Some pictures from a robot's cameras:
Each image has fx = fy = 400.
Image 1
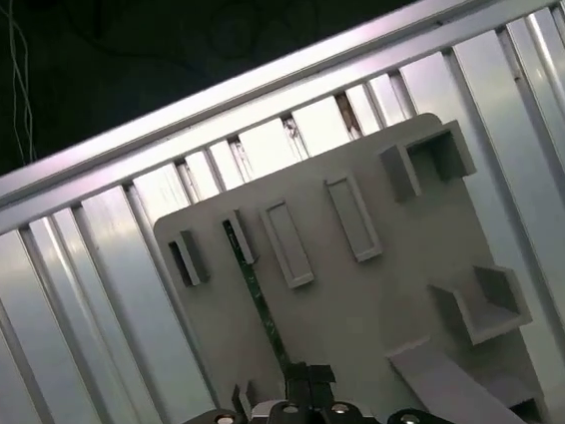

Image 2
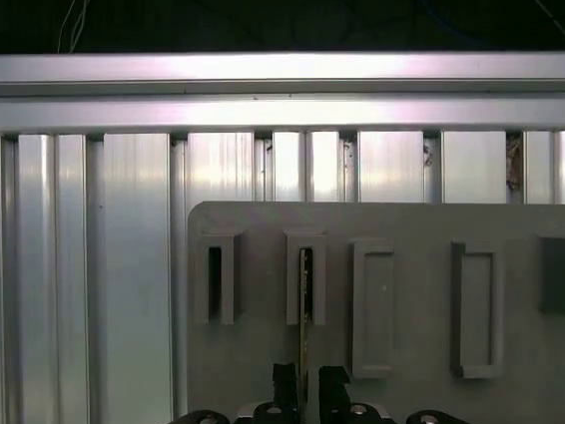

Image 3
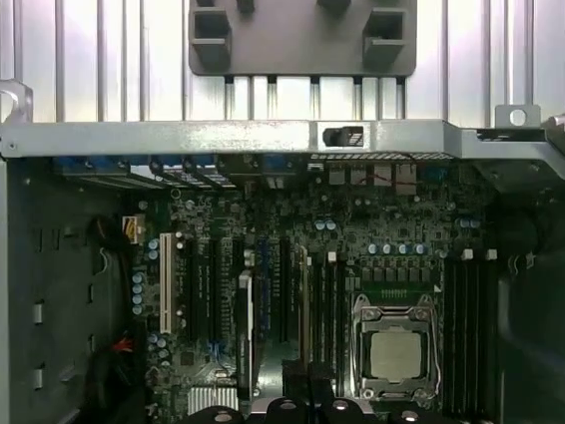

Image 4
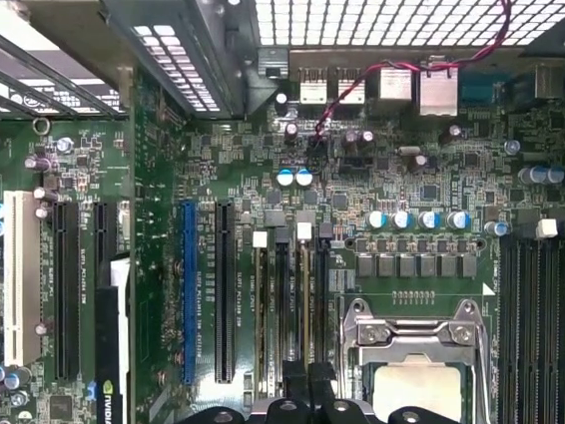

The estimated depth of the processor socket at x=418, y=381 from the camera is 7.6 in.
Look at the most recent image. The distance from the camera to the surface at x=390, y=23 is 5.9 in.
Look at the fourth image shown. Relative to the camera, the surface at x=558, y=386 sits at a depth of 7.7 in.
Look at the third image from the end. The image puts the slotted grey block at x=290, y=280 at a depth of 6.2 in.
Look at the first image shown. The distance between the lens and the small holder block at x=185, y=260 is 9.6 in.
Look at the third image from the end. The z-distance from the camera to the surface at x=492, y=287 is 6.6 in.
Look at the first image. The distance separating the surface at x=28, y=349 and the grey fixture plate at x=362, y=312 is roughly 9.3 in.
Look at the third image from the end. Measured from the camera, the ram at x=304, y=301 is 6.1 in away.
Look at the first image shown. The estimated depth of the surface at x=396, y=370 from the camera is 10.0 in.
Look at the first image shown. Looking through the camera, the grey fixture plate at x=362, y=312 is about 10.4 in away.
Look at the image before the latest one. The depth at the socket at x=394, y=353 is 13.2 in.
